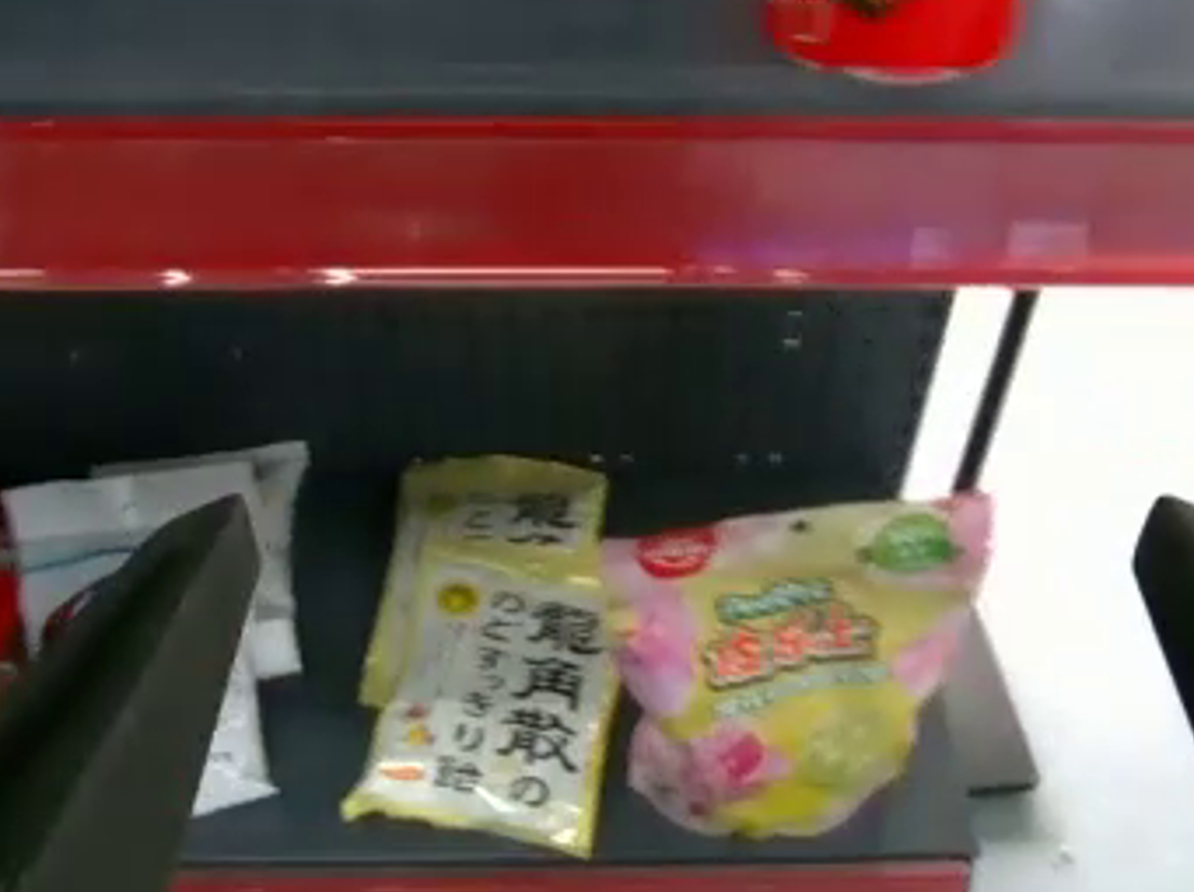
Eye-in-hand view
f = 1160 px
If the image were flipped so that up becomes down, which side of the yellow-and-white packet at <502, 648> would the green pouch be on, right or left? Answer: Right
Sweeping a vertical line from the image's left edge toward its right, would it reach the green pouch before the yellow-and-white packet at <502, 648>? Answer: No
